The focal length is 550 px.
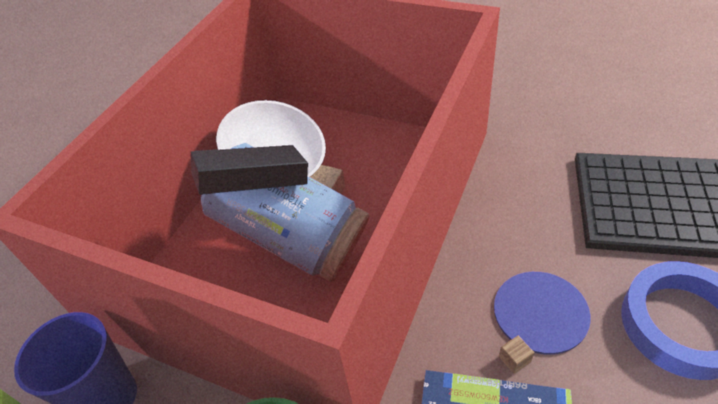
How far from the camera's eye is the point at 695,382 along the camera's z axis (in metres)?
0.461

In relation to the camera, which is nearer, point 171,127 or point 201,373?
point 201,373

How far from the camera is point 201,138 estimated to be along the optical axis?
2.048 ft

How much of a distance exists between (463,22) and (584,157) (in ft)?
0.678

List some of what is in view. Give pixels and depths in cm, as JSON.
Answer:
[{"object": "cup", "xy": [70, 359], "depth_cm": 47.9}, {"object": "coaster", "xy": [542, 312], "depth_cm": 51.2}, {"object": "block", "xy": [516, 354], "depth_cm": 47.0}, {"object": "jar", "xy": [293, 223], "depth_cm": 48.9}]

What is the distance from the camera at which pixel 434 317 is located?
1.718ft

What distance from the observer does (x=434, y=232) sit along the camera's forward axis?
521 millimetres

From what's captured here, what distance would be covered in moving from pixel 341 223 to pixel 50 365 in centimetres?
27.3

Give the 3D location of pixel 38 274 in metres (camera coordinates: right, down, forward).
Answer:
(-0.271, 0.061, 0.466)

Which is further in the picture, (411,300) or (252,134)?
(252,134)

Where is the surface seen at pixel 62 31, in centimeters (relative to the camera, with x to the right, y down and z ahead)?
(-51.3, -29.5, 95.4)

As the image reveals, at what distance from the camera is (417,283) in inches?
19.69

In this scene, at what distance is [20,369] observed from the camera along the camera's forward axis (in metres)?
0.429

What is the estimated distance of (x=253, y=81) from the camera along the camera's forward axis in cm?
69.5

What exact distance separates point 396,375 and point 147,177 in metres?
0.313

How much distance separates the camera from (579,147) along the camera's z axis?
0.655 meters

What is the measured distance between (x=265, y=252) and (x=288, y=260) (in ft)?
0.284

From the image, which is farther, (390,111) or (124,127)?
(390,111)
